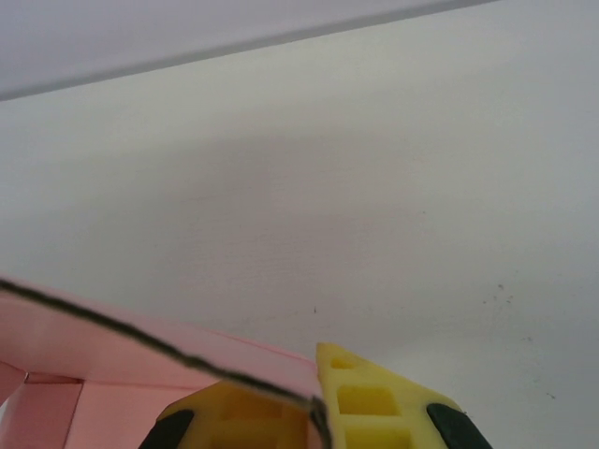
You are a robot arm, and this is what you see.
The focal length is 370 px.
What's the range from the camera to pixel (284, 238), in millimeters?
The depth is 248 mm.
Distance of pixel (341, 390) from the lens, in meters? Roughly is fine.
Roughly 0.07 m from the viewpoint.
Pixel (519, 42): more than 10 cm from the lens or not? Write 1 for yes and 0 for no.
1
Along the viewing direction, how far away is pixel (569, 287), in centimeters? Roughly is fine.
It's roughly 20 cm from the lens.
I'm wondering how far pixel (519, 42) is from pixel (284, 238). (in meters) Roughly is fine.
About 0.25 m.
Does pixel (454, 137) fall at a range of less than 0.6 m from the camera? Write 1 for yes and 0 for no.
1
